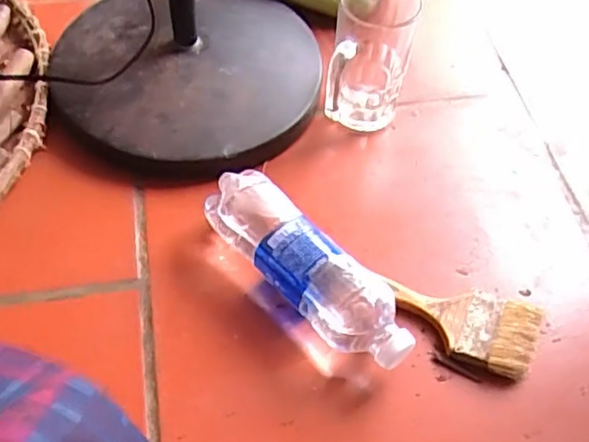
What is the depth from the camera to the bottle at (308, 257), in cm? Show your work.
Edge pixels: (219, 177), (402, 360)
True size across the view ≈ 21.1 cm
Size in the image = √((402 - 219)² + (360 - 177)²) = 259 px
Focal length ≈ 650 px
Depth = focal length × true size / size in the image = 650 × 21.1 / 259 = 53.0 cm
